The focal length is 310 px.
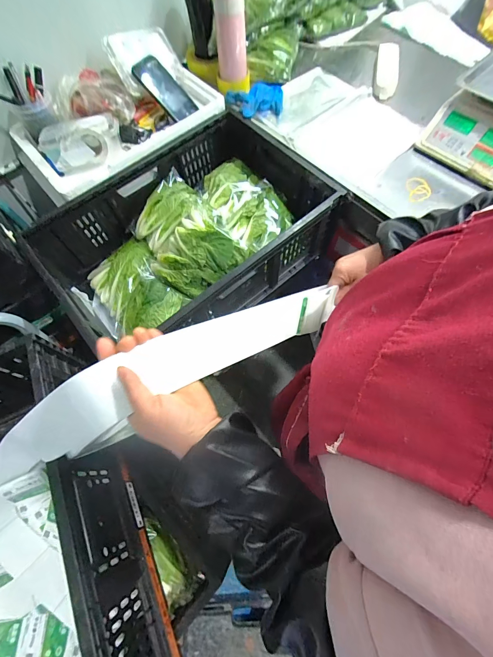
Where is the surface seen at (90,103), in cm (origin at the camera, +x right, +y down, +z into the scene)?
(-35.1, -50.8, 69.1)

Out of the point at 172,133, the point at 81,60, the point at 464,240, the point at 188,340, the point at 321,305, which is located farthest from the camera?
the point at 81,60

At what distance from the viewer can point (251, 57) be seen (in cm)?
77.7

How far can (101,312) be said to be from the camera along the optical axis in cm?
77.4

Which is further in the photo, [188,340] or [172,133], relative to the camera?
[172,133]

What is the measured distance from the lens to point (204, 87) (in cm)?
75.5

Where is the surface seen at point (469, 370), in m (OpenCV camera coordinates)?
(0.128, 0.024, 0.177)

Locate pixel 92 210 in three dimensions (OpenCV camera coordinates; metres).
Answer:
(-0.350, -0.268, 0.696)

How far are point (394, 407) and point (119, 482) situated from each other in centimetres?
54.0

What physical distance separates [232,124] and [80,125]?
1.103ft

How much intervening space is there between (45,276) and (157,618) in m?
0.621

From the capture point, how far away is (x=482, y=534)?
0.135m

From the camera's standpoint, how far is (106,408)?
0.303 meters

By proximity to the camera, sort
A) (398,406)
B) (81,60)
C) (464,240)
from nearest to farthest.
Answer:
(398,406) < (464,240) < (81,60)

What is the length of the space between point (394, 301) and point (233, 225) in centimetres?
54.7

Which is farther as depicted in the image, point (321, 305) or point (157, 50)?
point (157, 50)

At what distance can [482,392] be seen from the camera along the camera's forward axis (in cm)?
16.6

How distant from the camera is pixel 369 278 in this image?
1.033 ft

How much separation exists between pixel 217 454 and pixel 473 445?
19.8cm

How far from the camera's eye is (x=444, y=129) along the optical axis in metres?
0.663

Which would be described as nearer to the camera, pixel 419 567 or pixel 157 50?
pixel 419 567

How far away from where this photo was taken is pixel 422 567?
14.3cm

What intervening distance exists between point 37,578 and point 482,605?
67.8 centimetres
